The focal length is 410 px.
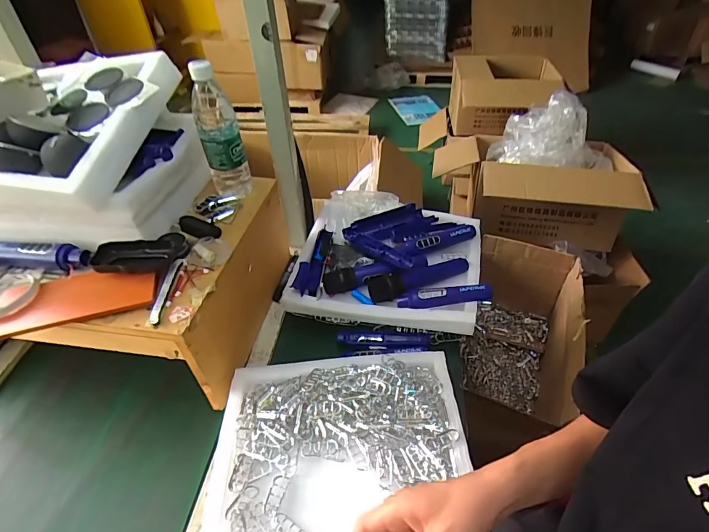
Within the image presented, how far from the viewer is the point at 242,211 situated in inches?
29.69

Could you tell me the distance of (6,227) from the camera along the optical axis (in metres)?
0.667

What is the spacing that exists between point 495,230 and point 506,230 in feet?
0.149

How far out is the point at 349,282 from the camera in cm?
77.4

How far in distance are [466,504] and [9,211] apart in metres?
0.696

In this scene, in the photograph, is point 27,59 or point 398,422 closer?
point 398,422

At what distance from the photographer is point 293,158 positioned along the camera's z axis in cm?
86.7

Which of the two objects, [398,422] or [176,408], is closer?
[398,422]

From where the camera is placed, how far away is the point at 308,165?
1585mm

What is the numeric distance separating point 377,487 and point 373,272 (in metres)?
0.357

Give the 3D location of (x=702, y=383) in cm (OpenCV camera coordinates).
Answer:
(21.8, 7.3, 23.8)

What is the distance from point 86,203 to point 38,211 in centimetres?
10.4

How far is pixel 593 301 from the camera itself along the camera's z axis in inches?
56.70

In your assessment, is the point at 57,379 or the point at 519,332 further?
the point at 519,332

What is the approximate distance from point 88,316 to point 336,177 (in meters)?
1.141

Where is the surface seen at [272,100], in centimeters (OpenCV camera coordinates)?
(-14.7, -30.4, 77.5)

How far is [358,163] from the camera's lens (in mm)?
1478

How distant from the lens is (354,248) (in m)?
0.822

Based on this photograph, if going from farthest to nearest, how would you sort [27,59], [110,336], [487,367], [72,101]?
1. [487,367]
2. [27,59]
3. [72,101]
4. [110,336]

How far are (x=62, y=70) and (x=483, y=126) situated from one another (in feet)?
6.204

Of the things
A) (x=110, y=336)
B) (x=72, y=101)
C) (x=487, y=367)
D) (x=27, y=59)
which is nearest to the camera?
(x=110, y=336)

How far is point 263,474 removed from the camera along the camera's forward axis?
1.929 feet

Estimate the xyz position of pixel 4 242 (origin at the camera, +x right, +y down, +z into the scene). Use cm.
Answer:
(-51.3, -3.5, 66.4)
